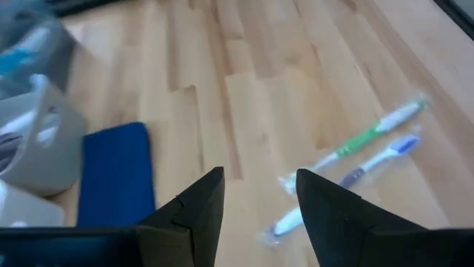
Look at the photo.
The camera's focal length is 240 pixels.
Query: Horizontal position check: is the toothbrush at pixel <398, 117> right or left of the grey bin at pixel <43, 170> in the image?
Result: Right.
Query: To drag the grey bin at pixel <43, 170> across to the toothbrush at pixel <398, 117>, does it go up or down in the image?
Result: Up.
